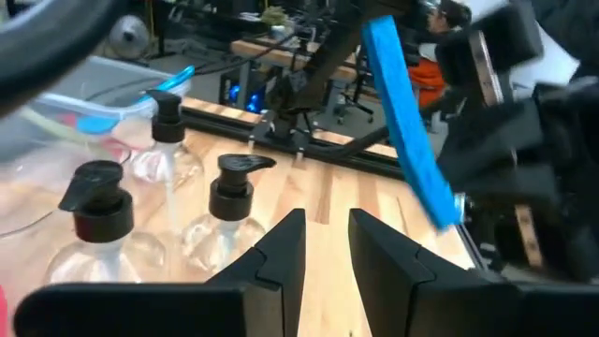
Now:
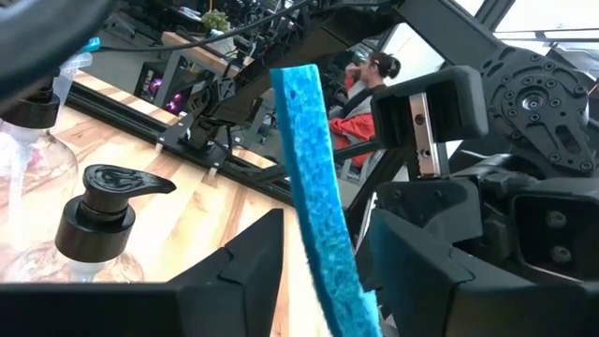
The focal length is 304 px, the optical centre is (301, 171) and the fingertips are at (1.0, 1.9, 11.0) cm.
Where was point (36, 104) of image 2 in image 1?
[170, 125]
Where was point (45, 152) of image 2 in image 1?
[182, 158]
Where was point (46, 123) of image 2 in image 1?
[179, 137]
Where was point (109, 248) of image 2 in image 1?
[242, 210]
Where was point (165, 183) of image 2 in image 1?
[268, 160]
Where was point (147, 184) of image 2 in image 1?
[257, 163]
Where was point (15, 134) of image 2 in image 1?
[163, 149]
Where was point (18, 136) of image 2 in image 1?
[165, 150]
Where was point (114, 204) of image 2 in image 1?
[239, 179]
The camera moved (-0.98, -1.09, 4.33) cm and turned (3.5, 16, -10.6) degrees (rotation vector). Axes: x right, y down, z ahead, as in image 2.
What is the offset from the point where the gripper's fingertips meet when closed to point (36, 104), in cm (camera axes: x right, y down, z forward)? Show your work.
In image 1: (170, 125)
Lens distortion: small, but there's too little parallax to triangulate reliably
Depth by eye ~ 19.8 cm
Right of the camera ~ -17.5 cm
Down from the camera ~ -4.4 cm
From the fingertips = (right, down, depth) - fingertips = (-17.5, -4.4, 19.8) - (1.0, 1.9, 11.0) = (-18.5, -6.3, 8.8) cm
Between the fingers? no
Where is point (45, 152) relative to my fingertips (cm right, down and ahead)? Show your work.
In image 1: (182, 158)
Lens distortion: small, but there's too little parallax to triangulate reliably
Depth by eye ~ 21.8 cm
Right of the camera ~ -18.6 cm
Down from the camera ~ -1.4 cm
From the fingertips = (right, down, depth) - fingertips = (-18.6, -1.4, 21.8) - (1.0, 1.9, 11.0) = (-19.6, -3.3, 10.8) cm
Between the fingers? no
